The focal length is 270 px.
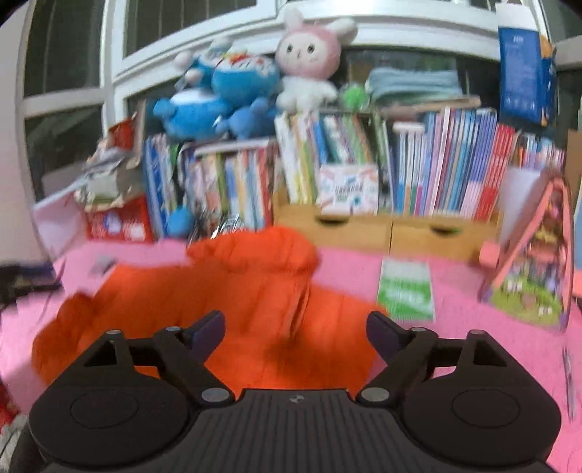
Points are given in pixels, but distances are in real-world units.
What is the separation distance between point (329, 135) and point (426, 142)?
20.4cm

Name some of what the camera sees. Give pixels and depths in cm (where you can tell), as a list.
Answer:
- pink toy house [534,266]
- green booklet [405,289]: 41.7 cm

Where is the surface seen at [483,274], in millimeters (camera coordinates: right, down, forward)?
(353, 46, 425)

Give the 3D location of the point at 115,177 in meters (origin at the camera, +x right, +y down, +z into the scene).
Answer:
(-0.463, -0.185, 0.565)

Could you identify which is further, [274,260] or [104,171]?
[104,171]

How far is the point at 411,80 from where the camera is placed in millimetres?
449

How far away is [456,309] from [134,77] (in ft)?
3.79

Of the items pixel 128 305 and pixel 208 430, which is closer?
pixel 208 430

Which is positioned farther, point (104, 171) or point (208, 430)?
point (104, 171)

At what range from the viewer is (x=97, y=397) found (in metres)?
0.04

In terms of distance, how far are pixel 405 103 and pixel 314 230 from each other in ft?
1.06

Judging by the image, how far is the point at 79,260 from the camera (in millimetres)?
607

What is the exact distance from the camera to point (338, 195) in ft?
1.70

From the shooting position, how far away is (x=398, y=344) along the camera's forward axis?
0.312 ft

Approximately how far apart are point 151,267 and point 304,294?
10.60 inches

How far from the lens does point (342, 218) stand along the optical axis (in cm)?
53.6

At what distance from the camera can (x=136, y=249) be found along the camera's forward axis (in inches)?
25.74

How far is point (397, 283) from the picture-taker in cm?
43.7
